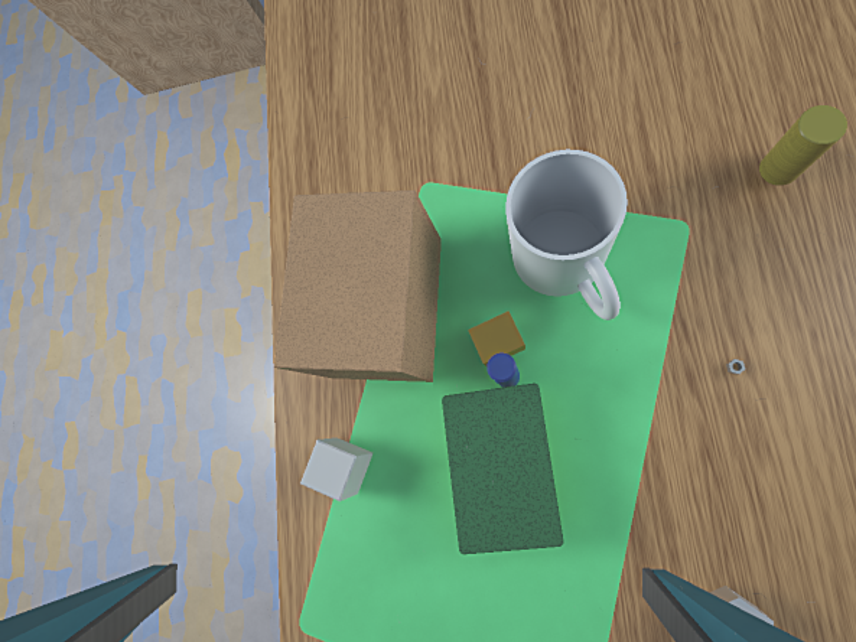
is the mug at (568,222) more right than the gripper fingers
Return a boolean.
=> True
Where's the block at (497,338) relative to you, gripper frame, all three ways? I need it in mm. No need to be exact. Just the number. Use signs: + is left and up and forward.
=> [-39, 61, 223]
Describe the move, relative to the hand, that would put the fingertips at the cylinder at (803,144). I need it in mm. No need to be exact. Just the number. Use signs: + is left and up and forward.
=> [-239, 188, 183]
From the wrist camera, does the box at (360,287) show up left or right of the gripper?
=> left
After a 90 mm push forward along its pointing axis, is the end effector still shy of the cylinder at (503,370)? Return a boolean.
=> True
